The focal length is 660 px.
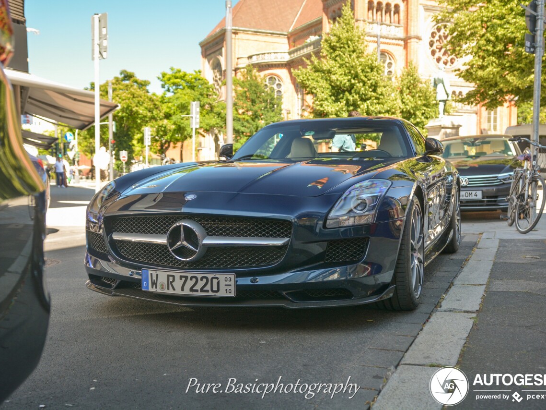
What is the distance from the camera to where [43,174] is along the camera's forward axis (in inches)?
268

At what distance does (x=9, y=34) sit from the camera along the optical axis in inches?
82.3

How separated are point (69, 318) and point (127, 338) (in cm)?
75

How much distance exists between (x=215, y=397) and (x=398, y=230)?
5.59ft

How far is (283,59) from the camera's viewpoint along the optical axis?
6638cm

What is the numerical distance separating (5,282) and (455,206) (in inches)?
228

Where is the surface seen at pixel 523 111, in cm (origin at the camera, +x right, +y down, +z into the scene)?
(2854, -1067, 7553)

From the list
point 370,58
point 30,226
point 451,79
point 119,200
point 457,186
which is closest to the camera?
point 30,226

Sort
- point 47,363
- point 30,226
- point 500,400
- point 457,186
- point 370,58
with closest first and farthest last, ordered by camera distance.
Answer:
point 30,226 < point 500,400 < point 47,363 < point 457,186 < point 370,58

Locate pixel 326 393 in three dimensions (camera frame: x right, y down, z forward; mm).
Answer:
(234, 823, 2893)

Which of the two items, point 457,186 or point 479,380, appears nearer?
point 479,380

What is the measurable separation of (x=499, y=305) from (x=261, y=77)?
175 ft

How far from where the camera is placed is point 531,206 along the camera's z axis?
29.2 ft

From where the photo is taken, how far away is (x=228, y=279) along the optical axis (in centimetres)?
382

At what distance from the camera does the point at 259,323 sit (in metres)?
4.23

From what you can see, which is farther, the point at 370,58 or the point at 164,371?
the point at 370,58

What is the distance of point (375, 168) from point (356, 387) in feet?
6.46

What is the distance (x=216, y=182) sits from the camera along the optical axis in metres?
4.29

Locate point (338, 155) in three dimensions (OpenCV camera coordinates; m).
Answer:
(0.56, -0.42, 5.65)

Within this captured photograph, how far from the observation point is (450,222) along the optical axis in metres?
6.65

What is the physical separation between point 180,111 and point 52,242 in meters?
55.4

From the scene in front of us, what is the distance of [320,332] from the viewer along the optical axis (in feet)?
13.0
